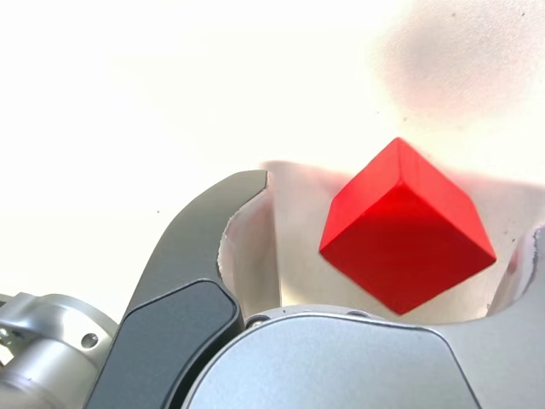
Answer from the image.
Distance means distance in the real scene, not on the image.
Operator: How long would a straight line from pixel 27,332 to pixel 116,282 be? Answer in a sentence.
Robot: The distance of pixel 27,332 from pixel 116,282 is about 4 inches.
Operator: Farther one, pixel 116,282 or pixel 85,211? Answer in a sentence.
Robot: Out of pixel 116,282 and pixel 85,211, the one further from the camera is pixel 116,282.
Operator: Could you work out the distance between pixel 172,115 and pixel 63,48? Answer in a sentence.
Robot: The distance from pixel 172,115 to pixel 63,48 is 2 inches.
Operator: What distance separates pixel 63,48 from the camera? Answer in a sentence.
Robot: The photo places pixel 63,48 at a depth of 6 inches.
